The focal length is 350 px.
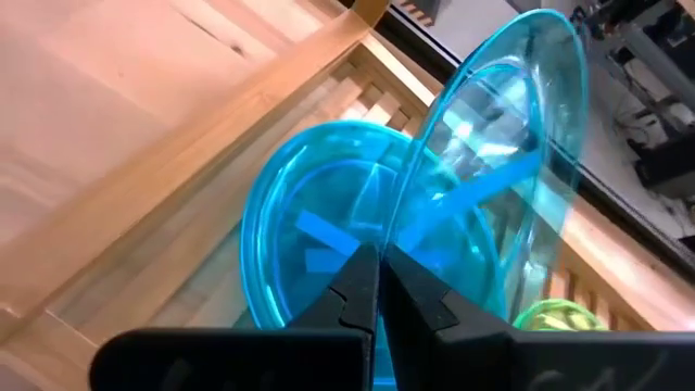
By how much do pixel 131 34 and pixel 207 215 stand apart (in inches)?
4.18

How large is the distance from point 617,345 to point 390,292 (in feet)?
0.17

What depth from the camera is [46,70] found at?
5.92 inches

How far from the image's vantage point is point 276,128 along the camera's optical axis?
7.49 inches

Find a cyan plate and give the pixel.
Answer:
[490,163]

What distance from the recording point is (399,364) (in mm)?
80

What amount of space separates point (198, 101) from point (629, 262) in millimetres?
422

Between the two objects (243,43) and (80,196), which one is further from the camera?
(243,43)

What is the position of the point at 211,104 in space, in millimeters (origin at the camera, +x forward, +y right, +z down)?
(185, -73, -49)

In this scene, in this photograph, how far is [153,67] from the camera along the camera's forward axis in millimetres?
176

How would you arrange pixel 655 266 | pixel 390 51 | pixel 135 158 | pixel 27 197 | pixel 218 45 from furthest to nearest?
pixel 655 266, pixel 390 51, pixel 218 45, pixel 135 158, pixel 27 197

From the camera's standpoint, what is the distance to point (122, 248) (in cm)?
14.0

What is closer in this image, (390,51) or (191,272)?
(191,272)

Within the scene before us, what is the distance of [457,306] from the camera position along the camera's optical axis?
0.07m

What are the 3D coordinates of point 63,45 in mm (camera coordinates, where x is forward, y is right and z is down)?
(158, -130, -70)

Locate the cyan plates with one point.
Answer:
(325, 250)

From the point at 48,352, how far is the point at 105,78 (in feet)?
0.39

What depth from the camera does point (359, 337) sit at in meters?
0.04

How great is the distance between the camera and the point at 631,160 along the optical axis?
3.04 m
